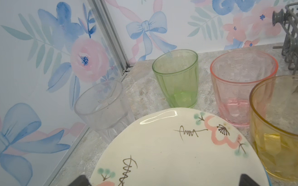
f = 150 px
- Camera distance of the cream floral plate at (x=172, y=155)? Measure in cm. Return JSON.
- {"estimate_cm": 20.4}
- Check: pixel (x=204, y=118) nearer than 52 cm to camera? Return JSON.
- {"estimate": true}
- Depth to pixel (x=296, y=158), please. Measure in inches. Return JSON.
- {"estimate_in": 4.9}
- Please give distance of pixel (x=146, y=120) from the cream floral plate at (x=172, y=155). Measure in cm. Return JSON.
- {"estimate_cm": 7.1}
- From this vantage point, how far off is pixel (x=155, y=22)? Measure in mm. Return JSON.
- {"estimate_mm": 483}
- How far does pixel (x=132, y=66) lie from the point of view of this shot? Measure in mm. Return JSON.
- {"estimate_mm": 575}
